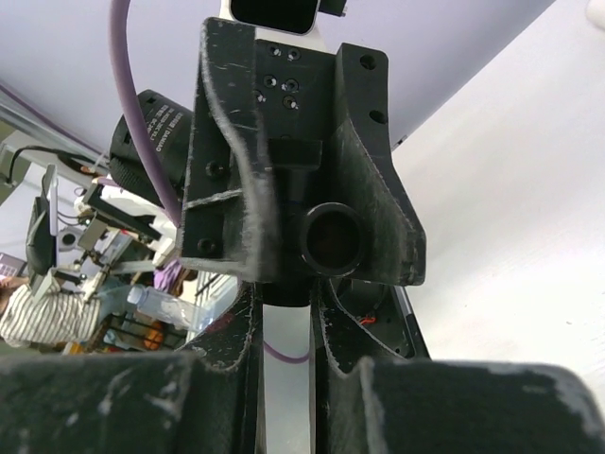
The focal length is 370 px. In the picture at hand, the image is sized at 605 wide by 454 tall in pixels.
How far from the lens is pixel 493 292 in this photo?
1.176 ft

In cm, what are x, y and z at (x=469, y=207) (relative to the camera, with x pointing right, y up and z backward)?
(19.5, 2.6, -43.1)

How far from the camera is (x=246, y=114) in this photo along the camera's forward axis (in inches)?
4.53

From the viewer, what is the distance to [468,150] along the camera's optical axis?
18.73 inches

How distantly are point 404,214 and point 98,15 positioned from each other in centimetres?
60.5

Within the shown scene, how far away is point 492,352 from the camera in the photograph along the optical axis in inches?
13.07

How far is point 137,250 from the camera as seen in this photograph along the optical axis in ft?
9.905

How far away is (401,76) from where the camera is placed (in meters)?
0.613

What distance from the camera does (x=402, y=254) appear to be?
8.8cm

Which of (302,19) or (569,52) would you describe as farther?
(569,52)

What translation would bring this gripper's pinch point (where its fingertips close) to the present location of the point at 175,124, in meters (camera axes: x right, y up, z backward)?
(-0.074, 0.085, -0.076)

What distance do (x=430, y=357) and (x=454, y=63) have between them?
0.478 m

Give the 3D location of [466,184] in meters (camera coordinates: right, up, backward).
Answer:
(0.201, 0.055, -0.451)

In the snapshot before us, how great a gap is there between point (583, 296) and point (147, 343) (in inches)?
138.89

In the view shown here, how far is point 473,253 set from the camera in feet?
1.303

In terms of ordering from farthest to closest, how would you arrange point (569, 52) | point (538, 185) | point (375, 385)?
point (569, 52)
point (538, 185)
point (375, 385)

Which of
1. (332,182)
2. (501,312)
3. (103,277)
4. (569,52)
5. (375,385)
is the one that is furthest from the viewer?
(103,277)

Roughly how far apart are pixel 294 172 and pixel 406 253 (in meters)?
0.071

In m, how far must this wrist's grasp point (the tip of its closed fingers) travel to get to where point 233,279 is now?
0.733

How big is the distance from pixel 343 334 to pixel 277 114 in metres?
0.105

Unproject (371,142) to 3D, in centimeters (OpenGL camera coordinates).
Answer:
(2.4, 3.0, -12.5)

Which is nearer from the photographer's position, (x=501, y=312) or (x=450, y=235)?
(x=501, y=312)

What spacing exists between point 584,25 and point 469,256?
304mm

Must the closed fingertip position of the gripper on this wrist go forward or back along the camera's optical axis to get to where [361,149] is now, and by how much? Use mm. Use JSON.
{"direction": "back", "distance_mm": 27}

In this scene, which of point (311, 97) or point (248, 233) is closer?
point (248, 233)

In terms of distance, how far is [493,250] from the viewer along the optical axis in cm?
38.0

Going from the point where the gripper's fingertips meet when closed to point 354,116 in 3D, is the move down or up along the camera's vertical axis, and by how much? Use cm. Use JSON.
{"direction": "up", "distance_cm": 6.2}
